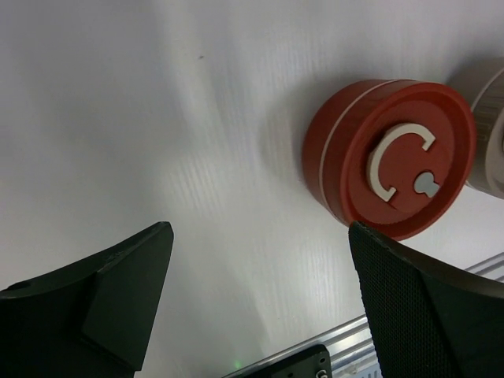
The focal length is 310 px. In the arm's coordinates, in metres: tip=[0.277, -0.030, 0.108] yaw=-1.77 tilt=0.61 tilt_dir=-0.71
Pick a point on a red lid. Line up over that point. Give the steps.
Red lid: pixel (386, 141)
Going straight down, the gripper lands at: (219, 175)
Gap right in the image ~ 0.097 m
Gap up in the image ~ 0.030 m
Image right, in the arm's axes = (cos(yaw), sin(yaw)) = (cos(-1.77), sin(-1.77)) = (-0.198, -0.980)
Image up, in the arm's axes = (-sin(yaw), cos(yaw)) = (0.980, -0.198)
Move = gap right * image right + gap up * image up = 0.097 * (-0.198, -0.980) + 0.030 * (0.980, -0.198) = (0.010, -0.101) m
New position = tip + move = (0.277, -0.030) + (0.010, -0.101) = (0.287, -0.131) m
Length of the move = sqrt(0.010**2 + (-0.101)**2) = 0.101 m
Lined up to begin with (within 0.02 m)? 0.101 >= 0.02, so no
